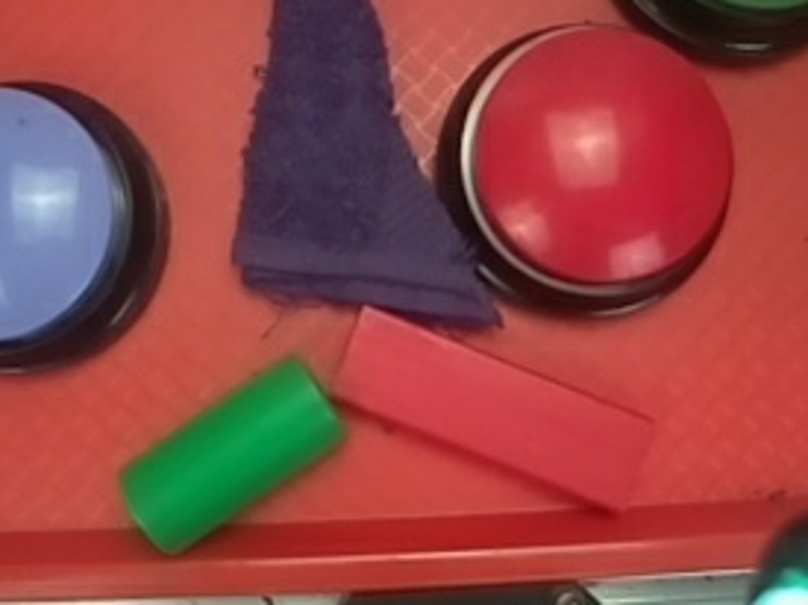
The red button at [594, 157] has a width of 76 mm.
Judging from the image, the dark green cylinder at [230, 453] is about 63 mm long.
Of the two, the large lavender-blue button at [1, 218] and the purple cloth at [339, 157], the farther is the purple cloth.
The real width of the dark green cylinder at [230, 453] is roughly 29 mm.
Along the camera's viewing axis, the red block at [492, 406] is 281 mm out.
